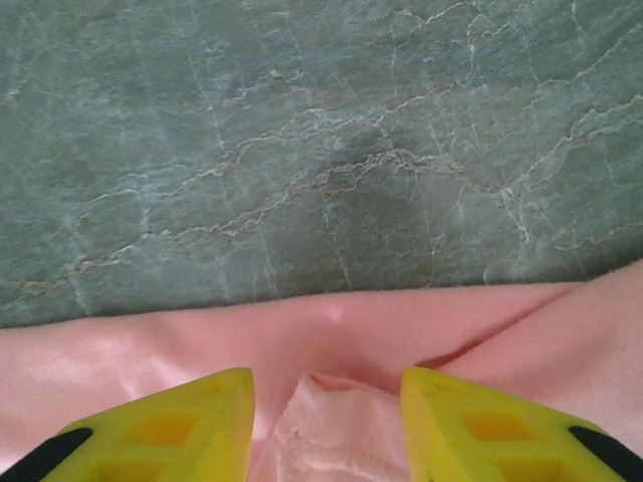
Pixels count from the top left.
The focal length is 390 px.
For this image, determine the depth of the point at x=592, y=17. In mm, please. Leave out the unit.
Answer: 105
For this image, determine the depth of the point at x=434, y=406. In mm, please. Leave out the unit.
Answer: 70
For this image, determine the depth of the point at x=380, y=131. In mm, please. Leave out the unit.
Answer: 116
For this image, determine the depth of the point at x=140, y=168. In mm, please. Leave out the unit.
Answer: 126
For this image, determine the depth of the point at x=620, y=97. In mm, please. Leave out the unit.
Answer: 107
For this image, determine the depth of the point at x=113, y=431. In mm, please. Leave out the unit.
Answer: 63
